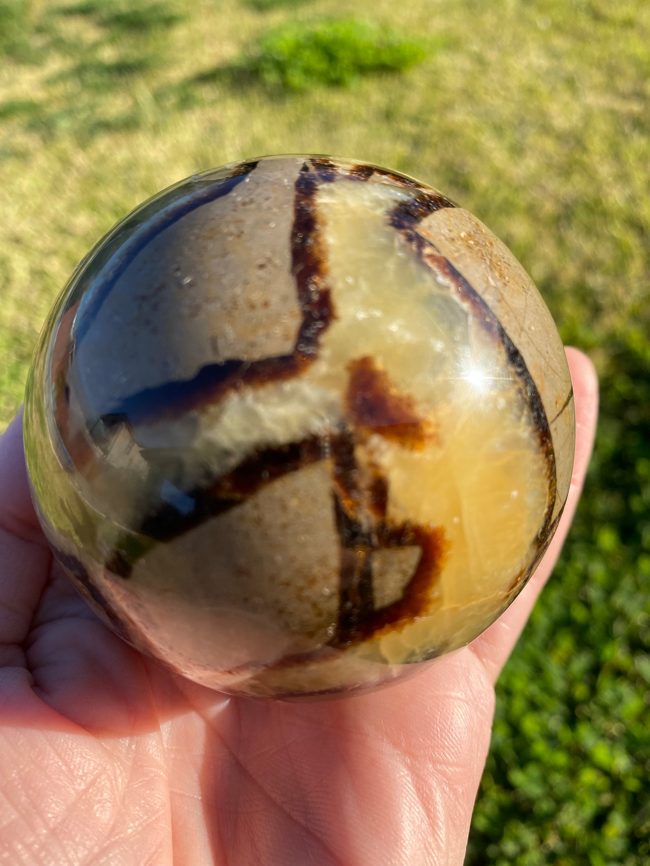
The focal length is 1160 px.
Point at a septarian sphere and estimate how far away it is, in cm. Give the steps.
Location: (298, 428)
Edges: (29, 472), (567, 381)
Apparent size = √((567 - 29)² + (472 - 381)²) = 546 px
True size ≈ 7.7 cm
Distance = focal length × true size / apparent size = 1160 × 7.7 / 546 = 16.4 cm
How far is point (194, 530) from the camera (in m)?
0.161
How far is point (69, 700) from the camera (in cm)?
18.9
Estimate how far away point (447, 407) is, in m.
0.163
